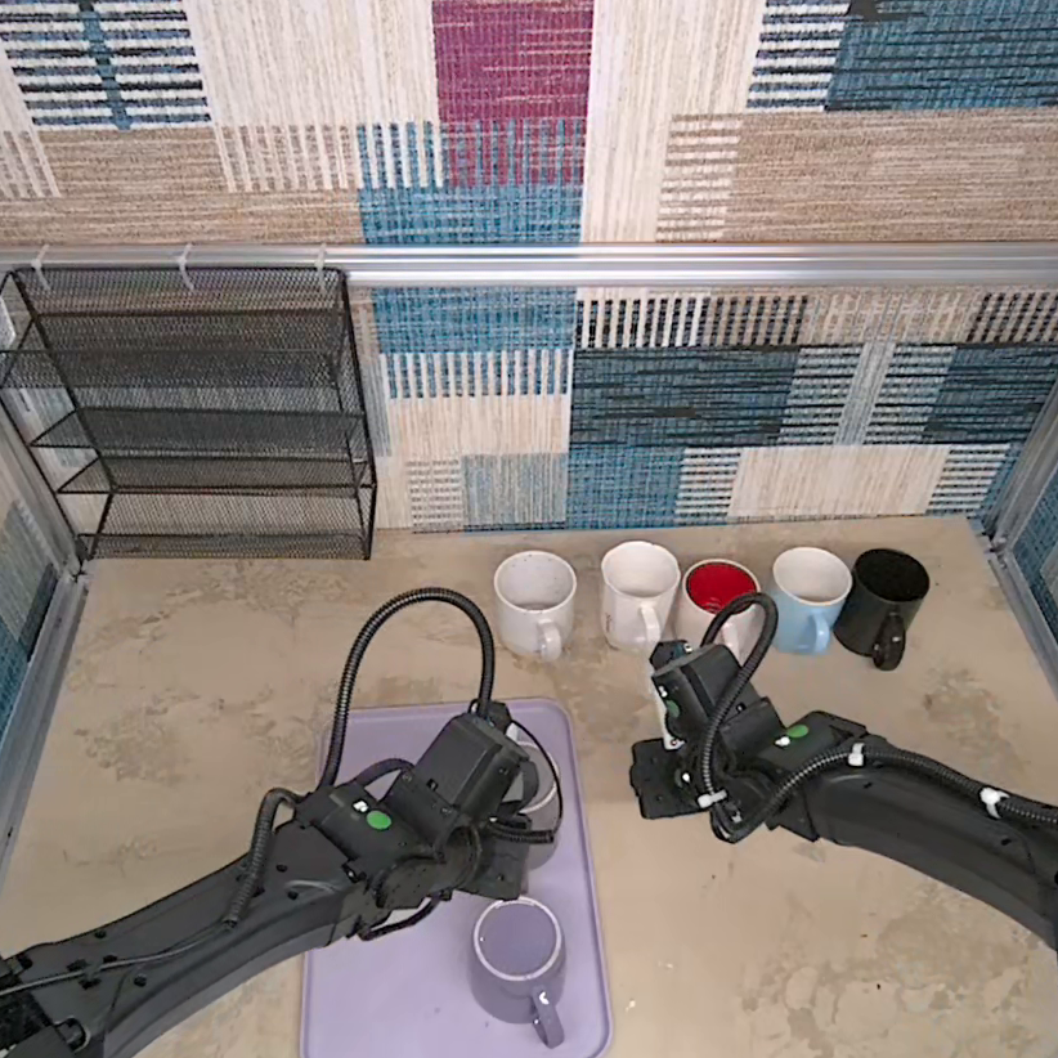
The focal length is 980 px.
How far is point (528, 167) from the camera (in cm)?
91.5
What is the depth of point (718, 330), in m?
1.062
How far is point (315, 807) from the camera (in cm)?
59.5
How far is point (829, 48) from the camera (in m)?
0.831
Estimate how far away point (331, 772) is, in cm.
67.8
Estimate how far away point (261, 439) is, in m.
1.160
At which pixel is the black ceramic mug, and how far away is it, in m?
(887, 588), 1.043 m
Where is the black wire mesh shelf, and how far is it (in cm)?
(171, 412), 112.1 cm
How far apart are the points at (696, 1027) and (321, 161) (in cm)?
85.0
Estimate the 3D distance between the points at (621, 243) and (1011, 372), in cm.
48.3
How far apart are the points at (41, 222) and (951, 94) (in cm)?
84.8
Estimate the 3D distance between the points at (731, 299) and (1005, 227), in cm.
26.9
